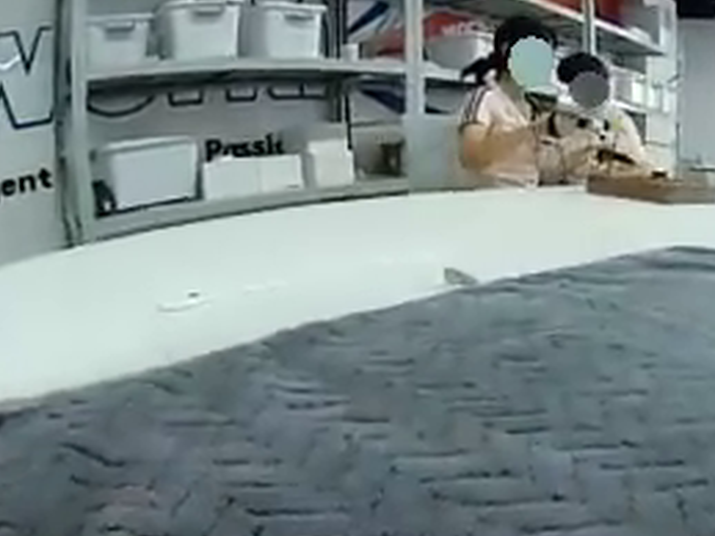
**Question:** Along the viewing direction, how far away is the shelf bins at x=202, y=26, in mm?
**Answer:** 2051

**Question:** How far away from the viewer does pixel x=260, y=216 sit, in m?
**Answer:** 1.034

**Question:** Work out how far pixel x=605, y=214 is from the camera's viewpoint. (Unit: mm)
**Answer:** 971

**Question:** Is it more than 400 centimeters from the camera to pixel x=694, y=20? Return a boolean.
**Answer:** True

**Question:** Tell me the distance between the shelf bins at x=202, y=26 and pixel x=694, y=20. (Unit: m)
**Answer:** 5.209

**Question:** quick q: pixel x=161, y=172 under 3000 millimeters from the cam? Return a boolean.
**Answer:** True

